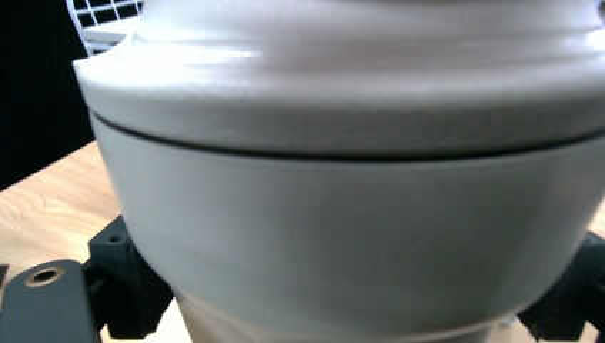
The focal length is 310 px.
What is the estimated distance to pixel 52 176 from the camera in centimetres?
46.2

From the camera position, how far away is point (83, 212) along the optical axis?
0.390m

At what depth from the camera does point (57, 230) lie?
0.367 meters

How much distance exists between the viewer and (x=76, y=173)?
1.513 ft

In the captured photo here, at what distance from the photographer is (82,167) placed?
0.472m

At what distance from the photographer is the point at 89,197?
0.413 metres

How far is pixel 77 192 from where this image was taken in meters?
0.425

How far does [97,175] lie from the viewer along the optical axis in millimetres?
455
